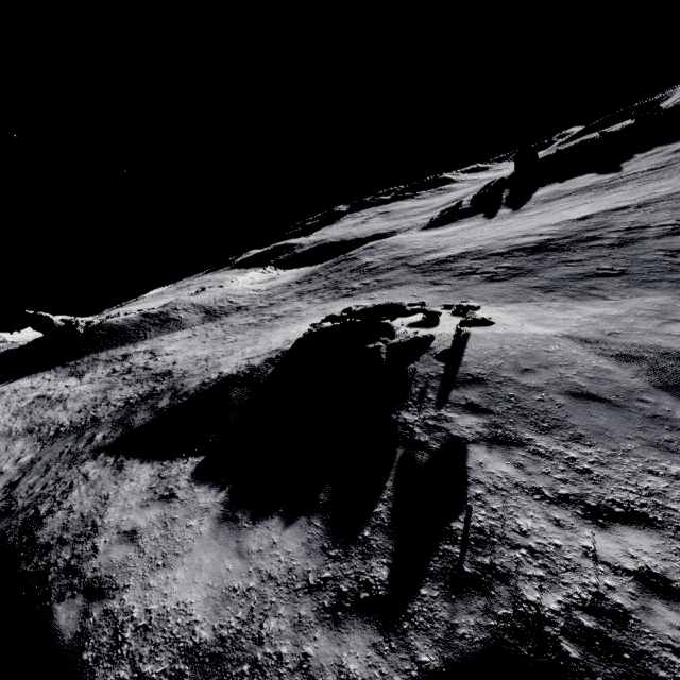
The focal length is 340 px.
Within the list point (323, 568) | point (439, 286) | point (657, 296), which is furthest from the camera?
point (439, 286)

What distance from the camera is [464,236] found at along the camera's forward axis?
1051 inches

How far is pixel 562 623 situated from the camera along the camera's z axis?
405 centimetres

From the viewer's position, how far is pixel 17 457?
15.1 meters

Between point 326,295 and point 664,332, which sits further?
point 326,295

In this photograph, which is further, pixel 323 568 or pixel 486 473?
pixel 486 473

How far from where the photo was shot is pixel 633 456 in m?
6.30

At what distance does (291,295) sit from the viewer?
29406 mm

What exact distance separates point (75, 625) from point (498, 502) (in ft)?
24.7

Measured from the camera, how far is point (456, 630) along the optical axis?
4.17 meters

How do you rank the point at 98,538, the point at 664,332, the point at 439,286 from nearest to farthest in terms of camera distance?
1. the point at 98,538
2. the point at 664,332
3. the point at 439,286

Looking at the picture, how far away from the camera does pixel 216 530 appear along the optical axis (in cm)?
689

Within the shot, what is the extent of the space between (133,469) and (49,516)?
2.06m

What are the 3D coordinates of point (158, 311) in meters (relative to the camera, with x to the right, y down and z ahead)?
(-18.85, -2.93, 35.38)

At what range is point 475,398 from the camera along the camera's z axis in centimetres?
834

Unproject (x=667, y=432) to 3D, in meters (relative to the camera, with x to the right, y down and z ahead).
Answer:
(6.34, 1.80, 6.58)

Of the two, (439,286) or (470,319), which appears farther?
(439,286)

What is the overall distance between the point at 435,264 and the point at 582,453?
1633 centimetres

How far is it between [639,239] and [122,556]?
20.8m

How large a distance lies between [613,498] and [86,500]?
39.1 ft

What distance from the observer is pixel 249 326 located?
79.0ft

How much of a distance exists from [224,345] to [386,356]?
1410cm

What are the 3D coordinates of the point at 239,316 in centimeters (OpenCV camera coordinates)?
(-867, -206, 2936)
